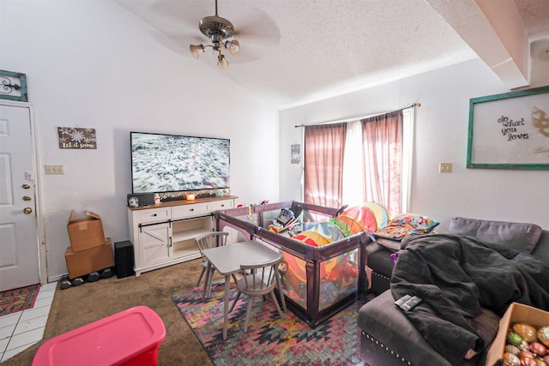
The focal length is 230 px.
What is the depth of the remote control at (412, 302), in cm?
133.8
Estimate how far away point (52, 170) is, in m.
2.621
